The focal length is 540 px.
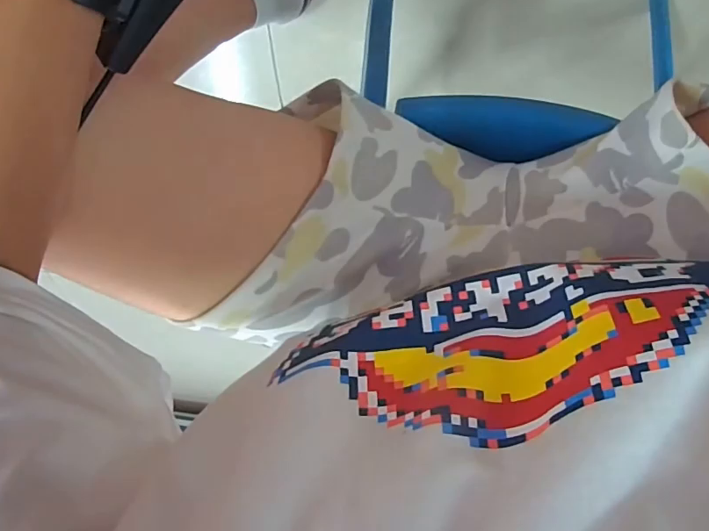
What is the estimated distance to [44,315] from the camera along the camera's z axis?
0.752 feet

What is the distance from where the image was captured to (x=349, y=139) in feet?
1.26

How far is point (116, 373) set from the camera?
0.25 metres

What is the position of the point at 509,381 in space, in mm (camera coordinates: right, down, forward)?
(66, 52, 226)

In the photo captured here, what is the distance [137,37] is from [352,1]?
0.50 m

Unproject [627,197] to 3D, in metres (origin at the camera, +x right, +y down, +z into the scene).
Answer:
(0.191, -0.045, 0.341)

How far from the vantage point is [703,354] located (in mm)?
182

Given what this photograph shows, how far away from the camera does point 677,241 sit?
1.071ft

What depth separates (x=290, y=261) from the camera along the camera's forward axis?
14.00 inches

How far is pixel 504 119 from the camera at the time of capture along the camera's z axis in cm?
43.1

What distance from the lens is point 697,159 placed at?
12.02 inches

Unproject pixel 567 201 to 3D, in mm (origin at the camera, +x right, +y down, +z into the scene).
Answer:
(151, -45, 361)

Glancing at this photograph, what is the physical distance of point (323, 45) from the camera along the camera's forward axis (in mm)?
748
